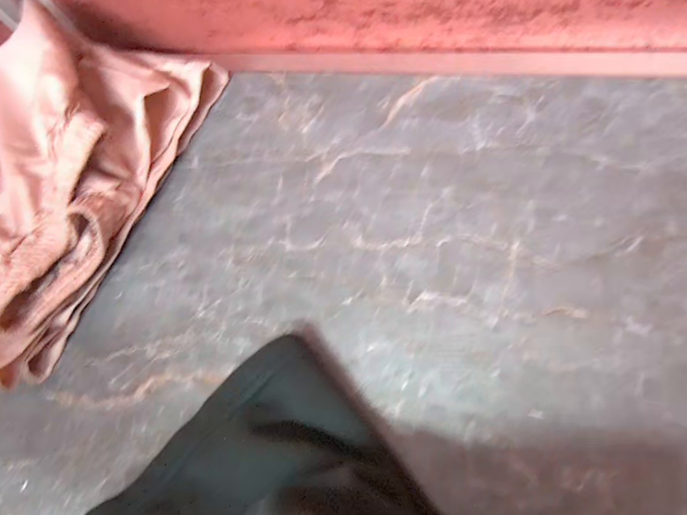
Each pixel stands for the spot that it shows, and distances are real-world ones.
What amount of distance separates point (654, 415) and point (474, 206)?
164 mm

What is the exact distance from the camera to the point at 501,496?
0.291 meters

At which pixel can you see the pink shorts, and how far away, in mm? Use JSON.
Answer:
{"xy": [40, 203], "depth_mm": 541}

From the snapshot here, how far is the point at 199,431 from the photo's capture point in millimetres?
373

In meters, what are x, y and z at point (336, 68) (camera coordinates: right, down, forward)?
(-0.003, -0.142, 0.507)

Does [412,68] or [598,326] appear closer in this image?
[598,326]

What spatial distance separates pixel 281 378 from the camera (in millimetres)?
367

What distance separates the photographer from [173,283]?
47.9 centimetres

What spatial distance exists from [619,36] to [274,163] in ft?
0.870

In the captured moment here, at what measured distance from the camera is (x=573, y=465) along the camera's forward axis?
0.281 m

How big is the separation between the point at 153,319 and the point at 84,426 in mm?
89

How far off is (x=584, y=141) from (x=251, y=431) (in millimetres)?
264

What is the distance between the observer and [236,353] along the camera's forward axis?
16.45 inches

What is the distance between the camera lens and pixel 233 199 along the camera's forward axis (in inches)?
19.38

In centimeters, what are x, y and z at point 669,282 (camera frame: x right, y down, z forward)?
(17.4, 1.3, 30.2)

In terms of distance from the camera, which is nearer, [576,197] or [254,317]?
[576,197]

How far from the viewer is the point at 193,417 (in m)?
0.384

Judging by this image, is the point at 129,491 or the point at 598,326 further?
the point at 129,491
